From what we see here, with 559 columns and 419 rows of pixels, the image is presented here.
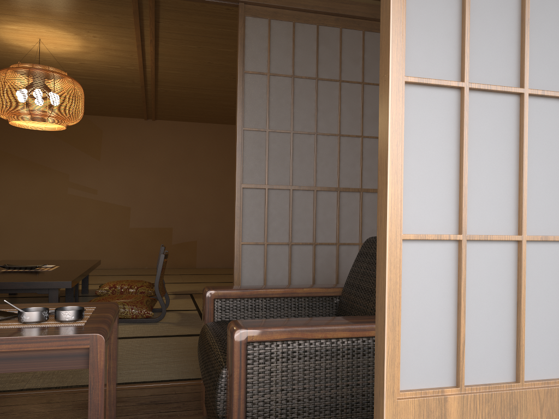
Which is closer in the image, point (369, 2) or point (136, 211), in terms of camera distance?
point (369, 2)

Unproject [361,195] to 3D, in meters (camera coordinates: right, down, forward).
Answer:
(0.45, -0.13, 2.65)

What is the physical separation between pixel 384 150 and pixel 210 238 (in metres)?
7.62

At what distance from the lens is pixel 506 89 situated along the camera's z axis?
930 mm

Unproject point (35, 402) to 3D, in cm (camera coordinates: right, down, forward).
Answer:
(-108, 81, 214)

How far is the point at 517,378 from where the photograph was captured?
3.09 ft

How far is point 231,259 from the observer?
8445mm

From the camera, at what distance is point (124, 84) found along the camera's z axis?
6029mm

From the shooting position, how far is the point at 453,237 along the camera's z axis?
90 centimetres

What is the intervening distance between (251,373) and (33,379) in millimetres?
1669

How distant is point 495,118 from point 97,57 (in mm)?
3912

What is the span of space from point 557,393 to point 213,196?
7.64 m

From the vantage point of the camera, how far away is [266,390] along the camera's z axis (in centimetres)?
131

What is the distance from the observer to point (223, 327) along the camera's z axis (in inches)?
73.1

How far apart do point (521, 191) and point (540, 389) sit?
39 centimetres

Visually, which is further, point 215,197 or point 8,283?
point 215,197

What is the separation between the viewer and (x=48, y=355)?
1318mm

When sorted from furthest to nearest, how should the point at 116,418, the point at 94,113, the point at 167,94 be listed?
1. the point at 94,113
2. the point at 167,94
3. the point at 116,418

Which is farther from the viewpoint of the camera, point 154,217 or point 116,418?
point 154,217

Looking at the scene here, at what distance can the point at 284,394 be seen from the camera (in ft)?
4.35

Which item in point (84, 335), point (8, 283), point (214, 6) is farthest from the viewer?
point (214, 6)

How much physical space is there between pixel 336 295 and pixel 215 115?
6063 mm

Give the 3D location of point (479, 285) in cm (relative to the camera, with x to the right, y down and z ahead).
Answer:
(147, 48, 355)
